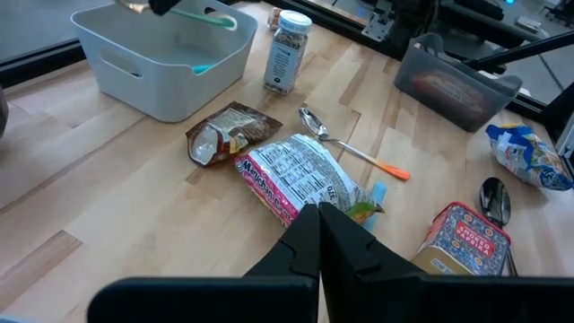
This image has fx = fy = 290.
**For the noodle packet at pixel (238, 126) and the snack bag at pixel (523, 152), which is closer to the gripper's fingertips?**
the noodle packet

**Looking from the gripper camera, is the spice jar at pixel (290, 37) or the white bin at pixel (152, 77) the one farther from the fingertips?**
the spice jar

